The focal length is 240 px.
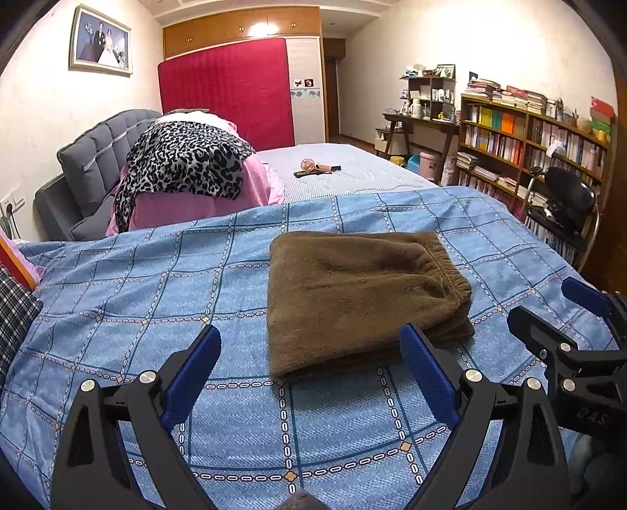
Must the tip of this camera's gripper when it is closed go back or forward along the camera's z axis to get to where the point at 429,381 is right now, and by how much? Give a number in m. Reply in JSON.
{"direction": "back", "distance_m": 0.052}

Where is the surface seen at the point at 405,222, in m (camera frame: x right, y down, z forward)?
(0.235, -0.091, 0.564)

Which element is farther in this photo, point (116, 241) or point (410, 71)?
point (410, 71)

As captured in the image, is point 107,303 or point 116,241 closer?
point 107,303

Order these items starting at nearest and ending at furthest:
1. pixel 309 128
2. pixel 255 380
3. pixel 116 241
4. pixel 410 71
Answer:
pixel 255 380 < pixel 116 241 < pixel 410 71 < pixel 309 128

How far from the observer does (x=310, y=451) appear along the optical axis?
201mm

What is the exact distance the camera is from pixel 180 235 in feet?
1.720

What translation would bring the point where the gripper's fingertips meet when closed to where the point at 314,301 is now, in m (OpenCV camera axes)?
(0.004, 0.018, 0.172)

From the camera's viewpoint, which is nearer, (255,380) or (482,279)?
(255,380)

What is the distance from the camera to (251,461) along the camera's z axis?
0.622 ft

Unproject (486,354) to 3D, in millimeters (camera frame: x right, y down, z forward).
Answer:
(262, 142, 269)

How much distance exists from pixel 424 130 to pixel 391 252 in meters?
3.169

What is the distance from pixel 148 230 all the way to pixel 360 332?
0.614 metres

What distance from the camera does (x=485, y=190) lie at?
186.7 centimetres

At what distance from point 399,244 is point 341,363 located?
0.681 ft

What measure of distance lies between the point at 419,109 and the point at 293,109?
177.9cm

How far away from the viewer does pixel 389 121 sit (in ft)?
9.822

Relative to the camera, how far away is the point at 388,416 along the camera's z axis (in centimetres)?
23.1

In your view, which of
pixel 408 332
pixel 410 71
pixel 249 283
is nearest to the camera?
pixel 408 332

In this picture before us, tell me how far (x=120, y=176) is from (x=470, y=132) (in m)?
2.970

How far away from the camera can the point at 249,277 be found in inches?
17.90

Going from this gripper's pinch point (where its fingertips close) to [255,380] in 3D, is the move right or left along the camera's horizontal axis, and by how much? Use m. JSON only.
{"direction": "left", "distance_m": 0.073}

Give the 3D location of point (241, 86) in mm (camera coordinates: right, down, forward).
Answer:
(-914, -2259, 2483)

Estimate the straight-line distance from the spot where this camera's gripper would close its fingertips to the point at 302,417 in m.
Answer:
0.185

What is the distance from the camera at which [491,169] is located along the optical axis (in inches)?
68.85

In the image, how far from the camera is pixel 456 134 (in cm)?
198.5

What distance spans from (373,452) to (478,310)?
0.959ft
